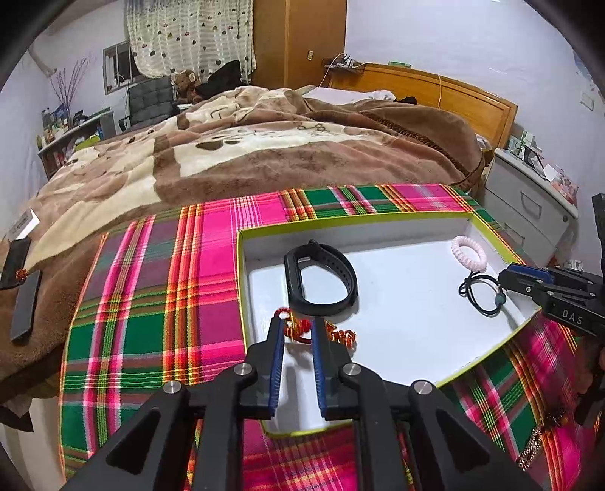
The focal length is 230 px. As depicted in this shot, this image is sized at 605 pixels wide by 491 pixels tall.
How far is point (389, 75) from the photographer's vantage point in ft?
3.56

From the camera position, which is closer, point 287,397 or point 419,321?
point 287,397

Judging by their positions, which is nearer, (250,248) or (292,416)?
(292,416)

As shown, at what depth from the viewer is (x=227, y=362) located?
14.0 centimetres

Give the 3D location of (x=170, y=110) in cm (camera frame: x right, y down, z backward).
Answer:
(-115.1, -136.4, -149.4)

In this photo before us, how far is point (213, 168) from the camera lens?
0.48 m

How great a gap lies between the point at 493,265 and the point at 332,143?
55.2 centimetres

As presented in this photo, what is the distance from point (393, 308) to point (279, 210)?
0.17 meters

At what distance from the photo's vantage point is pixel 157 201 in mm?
388

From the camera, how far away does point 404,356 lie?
145mm

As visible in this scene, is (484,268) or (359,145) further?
(359,145)

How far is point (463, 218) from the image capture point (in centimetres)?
23.5

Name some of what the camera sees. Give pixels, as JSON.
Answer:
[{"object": "black fitness band", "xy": [320, 277]}, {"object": "red cord bracelet", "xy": [302, 328]}]

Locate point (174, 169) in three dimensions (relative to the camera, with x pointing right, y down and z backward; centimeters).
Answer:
(-32.1, -24.2, -49.4)

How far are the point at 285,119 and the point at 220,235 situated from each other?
821mm

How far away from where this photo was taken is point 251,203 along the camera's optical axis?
0.27 m

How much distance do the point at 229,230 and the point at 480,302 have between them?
0.27 m

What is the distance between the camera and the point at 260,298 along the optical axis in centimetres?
17.8
